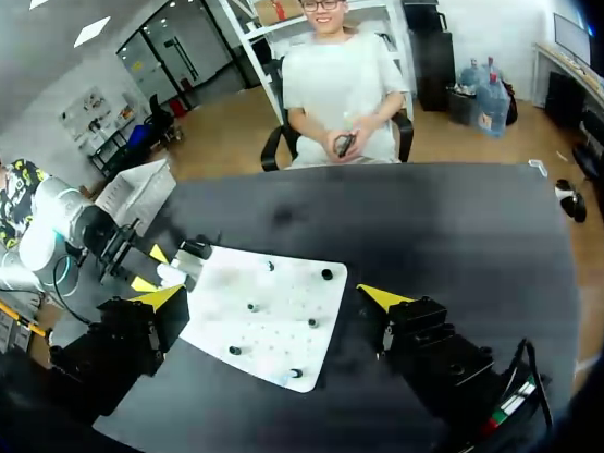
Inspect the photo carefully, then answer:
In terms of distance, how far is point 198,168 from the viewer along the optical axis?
2193mm

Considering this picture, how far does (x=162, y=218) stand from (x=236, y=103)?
3.35m

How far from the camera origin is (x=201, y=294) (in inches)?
12.29

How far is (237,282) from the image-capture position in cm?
30.9

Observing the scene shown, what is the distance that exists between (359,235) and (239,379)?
24.0 cm

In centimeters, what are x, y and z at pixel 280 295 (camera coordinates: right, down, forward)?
(-2.6, 8.7, 27.9)

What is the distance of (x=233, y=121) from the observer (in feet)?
8.86

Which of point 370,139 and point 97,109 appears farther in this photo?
point 97,109

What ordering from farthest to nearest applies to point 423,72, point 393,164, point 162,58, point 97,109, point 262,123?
point 162,58, point 97,109, point 262,123, point 423,72, point 393,164

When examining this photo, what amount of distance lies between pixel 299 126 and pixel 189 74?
13.432 feet

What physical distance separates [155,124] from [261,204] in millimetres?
3562

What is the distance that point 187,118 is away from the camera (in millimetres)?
3711

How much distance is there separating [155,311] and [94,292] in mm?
603

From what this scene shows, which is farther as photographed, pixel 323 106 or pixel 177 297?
pixel 323 106

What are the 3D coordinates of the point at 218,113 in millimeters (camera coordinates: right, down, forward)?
(-1295, -1770, 3142)

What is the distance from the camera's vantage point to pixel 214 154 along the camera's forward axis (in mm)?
2268

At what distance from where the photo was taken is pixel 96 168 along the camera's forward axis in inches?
106.55

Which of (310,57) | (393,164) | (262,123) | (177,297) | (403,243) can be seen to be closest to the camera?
(177,297)

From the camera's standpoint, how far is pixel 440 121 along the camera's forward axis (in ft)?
4.96

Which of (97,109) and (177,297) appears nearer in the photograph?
(177,297)

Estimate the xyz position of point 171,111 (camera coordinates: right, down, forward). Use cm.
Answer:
(-267.6, -237.0, 378.6)

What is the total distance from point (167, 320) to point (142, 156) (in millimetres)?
3538

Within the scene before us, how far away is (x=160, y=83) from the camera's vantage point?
3326 mm
